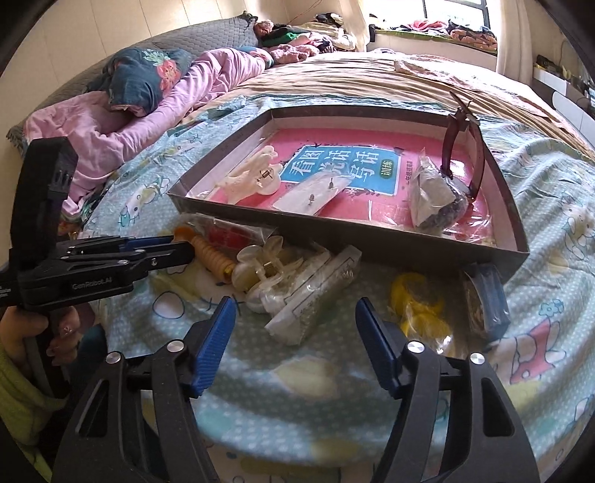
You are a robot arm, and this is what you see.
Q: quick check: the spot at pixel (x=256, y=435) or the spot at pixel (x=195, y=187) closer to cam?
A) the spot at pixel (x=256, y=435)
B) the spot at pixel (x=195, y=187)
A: A
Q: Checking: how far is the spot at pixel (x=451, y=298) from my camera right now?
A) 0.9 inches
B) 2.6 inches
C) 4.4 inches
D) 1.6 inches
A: C
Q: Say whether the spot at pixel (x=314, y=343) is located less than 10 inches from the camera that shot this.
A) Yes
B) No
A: A
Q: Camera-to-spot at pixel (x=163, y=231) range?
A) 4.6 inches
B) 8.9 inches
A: B
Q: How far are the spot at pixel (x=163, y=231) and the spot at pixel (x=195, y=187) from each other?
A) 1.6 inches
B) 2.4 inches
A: B
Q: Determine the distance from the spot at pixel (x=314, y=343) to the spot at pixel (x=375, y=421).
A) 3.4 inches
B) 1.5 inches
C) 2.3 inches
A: C
